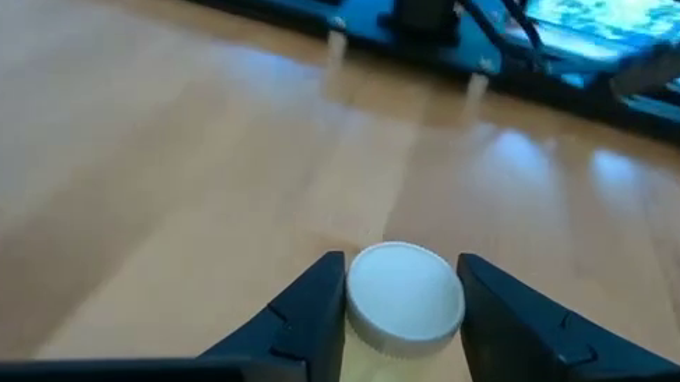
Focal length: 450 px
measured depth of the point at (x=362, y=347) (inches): 3.7
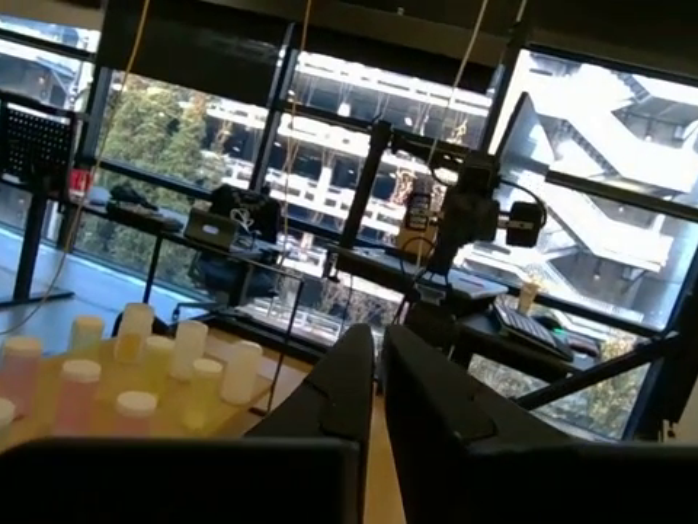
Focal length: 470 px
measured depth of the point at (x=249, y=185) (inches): 133.3
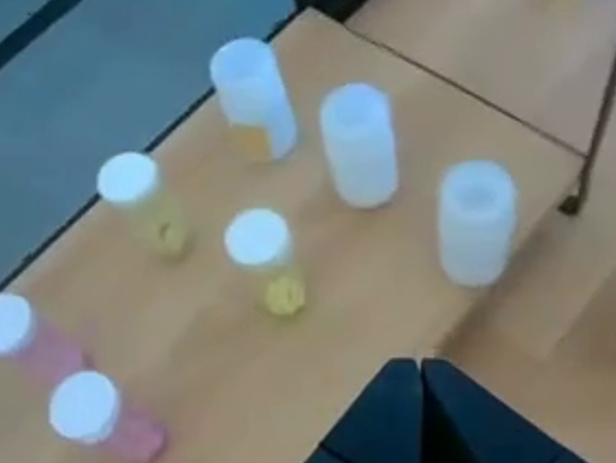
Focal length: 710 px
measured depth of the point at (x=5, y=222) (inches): 60.9
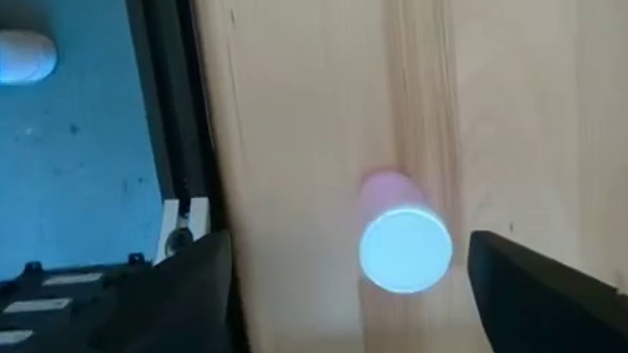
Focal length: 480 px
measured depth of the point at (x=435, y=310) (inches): 8.2
